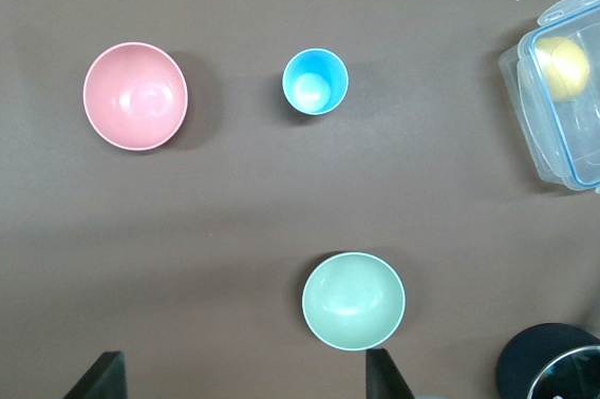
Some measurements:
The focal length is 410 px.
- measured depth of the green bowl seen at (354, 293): 58.2 cm
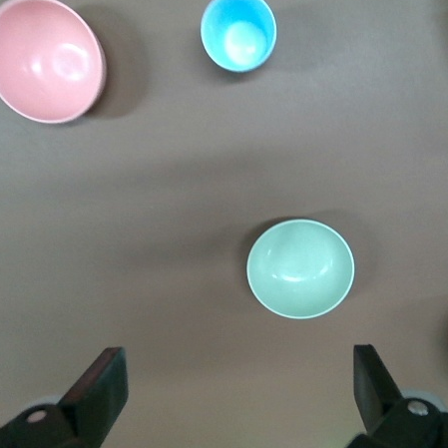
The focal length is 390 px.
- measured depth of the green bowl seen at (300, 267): 53.3 cm
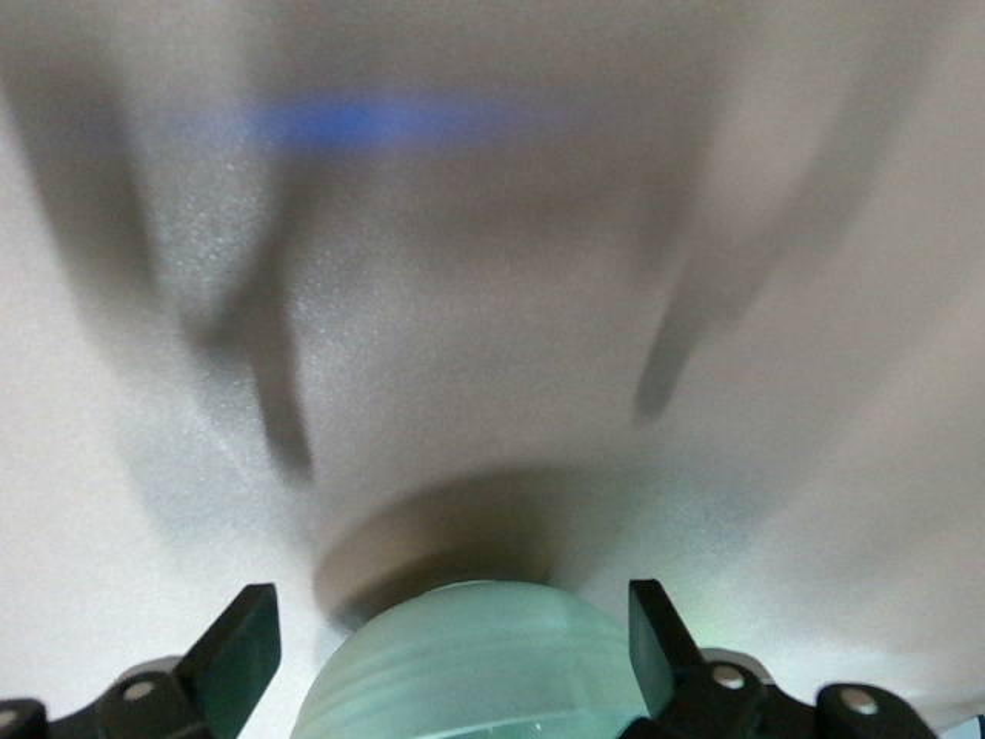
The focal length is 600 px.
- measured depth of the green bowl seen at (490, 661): 15.7 cm
